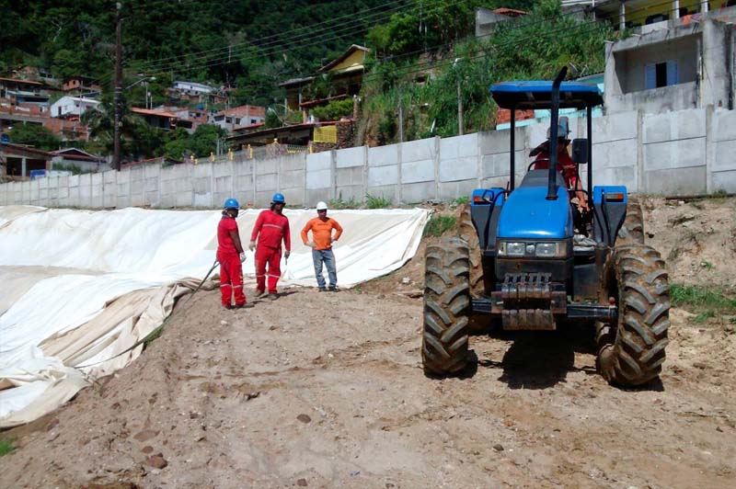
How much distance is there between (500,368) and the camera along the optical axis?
7.83m

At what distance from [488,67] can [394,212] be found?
949 inches

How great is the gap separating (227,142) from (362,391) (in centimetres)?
5297

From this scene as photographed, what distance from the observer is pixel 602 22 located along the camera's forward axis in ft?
132

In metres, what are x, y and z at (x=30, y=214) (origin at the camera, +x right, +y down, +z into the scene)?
(-11.82, -1.05, 27.41)

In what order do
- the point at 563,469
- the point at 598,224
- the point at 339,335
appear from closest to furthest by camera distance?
the point at 563,469, the point at 598,224, the point at 339,335

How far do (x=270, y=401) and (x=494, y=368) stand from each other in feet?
7.41

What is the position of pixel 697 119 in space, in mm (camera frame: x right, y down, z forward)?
(5505, -2081, 13055)

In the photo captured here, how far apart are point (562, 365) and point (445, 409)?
5.75ft

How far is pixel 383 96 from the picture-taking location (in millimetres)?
44281

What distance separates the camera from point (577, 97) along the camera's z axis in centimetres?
811

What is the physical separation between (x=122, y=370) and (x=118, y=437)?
12.2 feet

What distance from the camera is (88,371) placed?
10.3 meters

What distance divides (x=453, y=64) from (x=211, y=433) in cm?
3550

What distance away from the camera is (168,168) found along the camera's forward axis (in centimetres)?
2748

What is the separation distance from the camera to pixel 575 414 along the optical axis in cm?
649

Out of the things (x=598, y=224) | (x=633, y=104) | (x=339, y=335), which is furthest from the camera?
(x=633, y=104)

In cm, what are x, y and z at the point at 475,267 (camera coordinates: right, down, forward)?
(111, 24, 809)

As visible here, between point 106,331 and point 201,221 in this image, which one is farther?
point 201,221

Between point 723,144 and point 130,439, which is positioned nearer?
point 130,439

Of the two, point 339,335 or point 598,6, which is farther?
point 598,6

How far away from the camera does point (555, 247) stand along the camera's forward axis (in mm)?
6656

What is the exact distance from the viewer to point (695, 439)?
5992 millimetres
